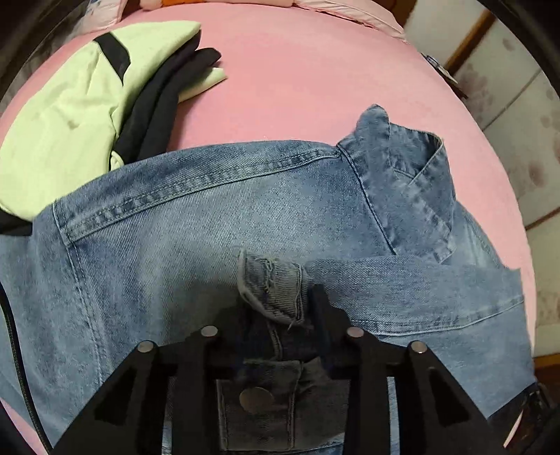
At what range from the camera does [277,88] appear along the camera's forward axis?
187 mm

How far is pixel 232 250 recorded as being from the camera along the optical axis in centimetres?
11.7

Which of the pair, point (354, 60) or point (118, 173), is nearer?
point (118, 173)

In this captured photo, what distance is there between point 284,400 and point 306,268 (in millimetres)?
76

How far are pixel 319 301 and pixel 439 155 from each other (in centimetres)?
20.1

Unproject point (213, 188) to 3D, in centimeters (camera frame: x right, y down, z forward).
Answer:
(-3.9, -3.0, 12.3)

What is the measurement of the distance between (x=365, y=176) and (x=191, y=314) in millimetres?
147

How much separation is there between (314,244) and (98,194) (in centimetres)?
13.4

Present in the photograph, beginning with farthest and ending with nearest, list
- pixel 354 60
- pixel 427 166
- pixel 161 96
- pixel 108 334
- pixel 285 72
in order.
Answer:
pixel 354 60 → pixel 285 72 → pixel 427 166 → pixel 161 96 → pixel 108 334

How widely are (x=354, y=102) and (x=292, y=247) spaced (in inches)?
7.55

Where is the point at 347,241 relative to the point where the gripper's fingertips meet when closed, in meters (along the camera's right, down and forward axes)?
(0.044, -0.032, 0.004)

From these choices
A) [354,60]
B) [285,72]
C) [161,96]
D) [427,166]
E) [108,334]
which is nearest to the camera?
[108,334]

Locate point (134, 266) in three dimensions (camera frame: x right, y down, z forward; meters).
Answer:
(-0.080, 0.016, 0.099)

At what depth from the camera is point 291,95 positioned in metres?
0.18

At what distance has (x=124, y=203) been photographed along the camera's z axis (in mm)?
99

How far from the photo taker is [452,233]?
0.15 m

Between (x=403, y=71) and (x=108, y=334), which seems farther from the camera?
(x=403, y=71)

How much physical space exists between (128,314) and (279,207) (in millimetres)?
110

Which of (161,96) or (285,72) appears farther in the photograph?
(285,72)

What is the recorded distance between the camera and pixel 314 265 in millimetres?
122

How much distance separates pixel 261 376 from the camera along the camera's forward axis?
95 mm

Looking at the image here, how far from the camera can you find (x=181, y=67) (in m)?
0.14

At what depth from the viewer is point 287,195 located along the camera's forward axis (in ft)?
0.44

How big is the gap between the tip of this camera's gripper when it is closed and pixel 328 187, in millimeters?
78

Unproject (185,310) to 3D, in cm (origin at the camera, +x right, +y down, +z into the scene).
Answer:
(-5.0, 3.9, 10.2)

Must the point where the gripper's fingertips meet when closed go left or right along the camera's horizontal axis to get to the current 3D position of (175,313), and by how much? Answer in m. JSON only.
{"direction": "left", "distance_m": 0.055}

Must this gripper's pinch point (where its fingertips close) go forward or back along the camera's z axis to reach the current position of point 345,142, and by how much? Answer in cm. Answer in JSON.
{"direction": "forward", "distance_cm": 2.8}
